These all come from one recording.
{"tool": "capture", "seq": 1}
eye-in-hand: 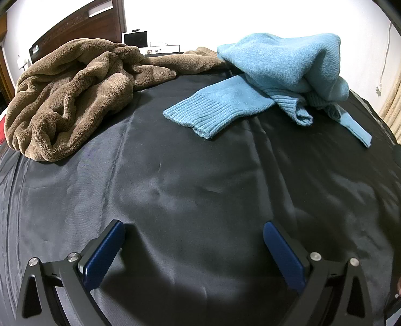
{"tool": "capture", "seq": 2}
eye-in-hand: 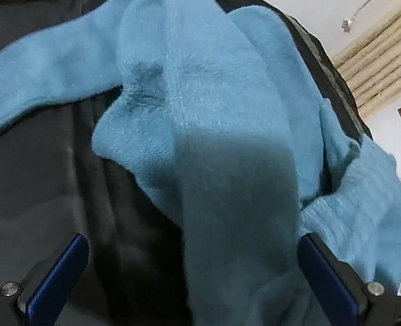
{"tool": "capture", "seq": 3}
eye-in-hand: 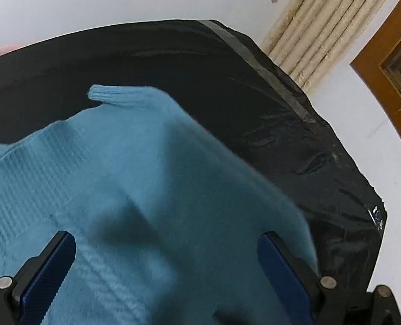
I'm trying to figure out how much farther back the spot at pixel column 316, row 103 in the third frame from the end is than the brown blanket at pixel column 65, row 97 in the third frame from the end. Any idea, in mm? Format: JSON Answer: {"result_mm": 68}
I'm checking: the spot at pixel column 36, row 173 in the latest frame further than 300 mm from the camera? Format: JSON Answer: {"result": false}
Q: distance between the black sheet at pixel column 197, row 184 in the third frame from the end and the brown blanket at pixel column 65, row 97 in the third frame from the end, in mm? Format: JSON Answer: {"result_mm": 196}
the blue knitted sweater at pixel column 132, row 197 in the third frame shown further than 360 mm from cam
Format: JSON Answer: {"result": false}
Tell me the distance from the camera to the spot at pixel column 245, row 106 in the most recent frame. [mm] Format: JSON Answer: {"result_mm": 385}
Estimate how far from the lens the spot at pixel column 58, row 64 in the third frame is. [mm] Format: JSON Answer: {"result_mm": 282}
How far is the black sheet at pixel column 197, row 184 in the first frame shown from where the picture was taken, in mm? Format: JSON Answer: {"result_mm": 136}
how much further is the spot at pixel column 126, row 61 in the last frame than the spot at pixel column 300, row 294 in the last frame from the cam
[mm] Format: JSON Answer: {"result_mm": 266}
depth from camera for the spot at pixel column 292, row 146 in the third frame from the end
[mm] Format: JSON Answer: {"result_mm": 170}
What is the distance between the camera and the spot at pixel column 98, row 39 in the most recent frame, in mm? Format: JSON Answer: {"result_mm": 342}
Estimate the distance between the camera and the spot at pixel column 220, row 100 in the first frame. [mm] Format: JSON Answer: {"result_mm": 208}
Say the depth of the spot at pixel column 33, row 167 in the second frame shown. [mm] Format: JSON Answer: {"result_mm": 146}
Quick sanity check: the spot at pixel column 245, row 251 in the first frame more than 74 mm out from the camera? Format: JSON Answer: {"result": true}
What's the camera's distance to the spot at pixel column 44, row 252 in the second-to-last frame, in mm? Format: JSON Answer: {"result_mm": 127}
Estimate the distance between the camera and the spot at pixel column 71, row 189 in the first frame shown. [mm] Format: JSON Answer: {"result_mm": 126}
